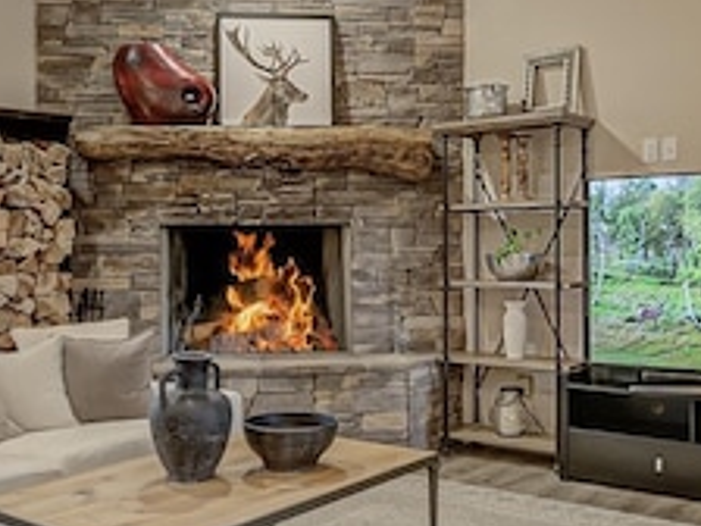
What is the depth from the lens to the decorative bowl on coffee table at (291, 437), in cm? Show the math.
Edges: (243, 431), (338, 431)
True size across the line of sight ≈ 29.0 cm
Apparent size = 338 − 243 = 95 px
Focal length ≈ 940 px
Depth = focal length × true size ÷ apparent size = 940 × 29.0 ÷ 95 = 286.9 cm
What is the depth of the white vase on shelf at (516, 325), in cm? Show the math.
Edges: (515, 298), (515, 360)
True size across the line of sight ≈ 33.2 cm
Apparent size = 360 − 298 = 62 px
Depth = focal length × true size ÷ apparent size = 940 × 33.2 ÷ 62 = 503.4 cm
